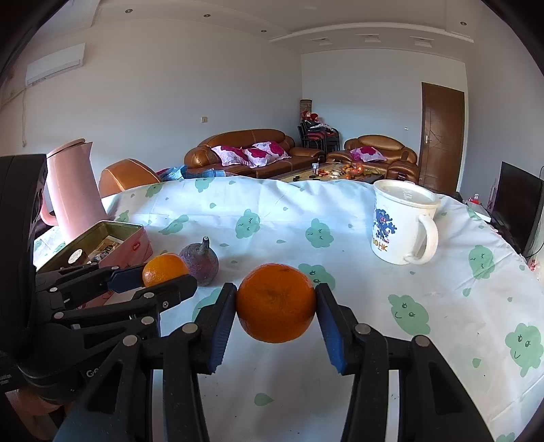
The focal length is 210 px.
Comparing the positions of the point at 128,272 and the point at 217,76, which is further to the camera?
the point at 217,76

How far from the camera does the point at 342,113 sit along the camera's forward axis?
139.58 inches

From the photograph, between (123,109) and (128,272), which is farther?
(123,109)

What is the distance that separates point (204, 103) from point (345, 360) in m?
3.19

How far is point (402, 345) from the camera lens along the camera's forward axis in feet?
0.21

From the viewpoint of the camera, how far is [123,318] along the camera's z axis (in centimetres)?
8.5

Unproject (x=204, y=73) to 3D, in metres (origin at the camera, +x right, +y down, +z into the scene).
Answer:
(-0.993, -2.286, 2.205)

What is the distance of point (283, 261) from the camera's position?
27.1 cm

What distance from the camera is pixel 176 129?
7.433ft

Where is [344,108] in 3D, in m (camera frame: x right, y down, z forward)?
(1.405, -2.529, 3.487)

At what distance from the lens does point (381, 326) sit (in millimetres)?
170

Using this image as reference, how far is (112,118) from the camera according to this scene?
1.55 m

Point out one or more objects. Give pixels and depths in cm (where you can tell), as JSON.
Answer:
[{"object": "white cartoon mug", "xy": [400, 224], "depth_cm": 22.3}, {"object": "larger orange", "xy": [275, 302], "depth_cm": 10.1}, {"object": "pink kettle", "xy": [73, 190]}]

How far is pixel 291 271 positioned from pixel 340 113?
445.2 cm

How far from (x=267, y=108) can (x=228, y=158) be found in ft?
5.76

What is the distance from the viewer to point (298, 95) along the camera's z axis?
376.6cm

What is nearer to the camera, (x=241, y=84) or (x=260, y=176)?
(x=260, y=176)

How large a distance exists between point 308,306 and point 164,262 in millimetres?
112
